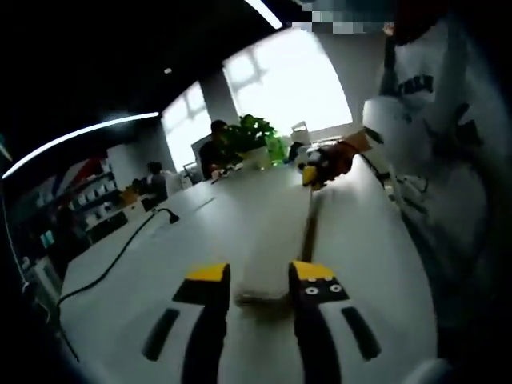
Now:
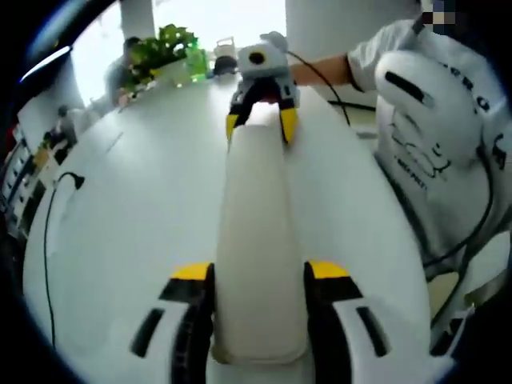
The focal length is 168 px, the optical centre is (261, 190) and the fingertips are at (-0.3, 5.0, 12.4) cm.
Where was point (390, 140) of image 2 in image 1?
[396, 182]
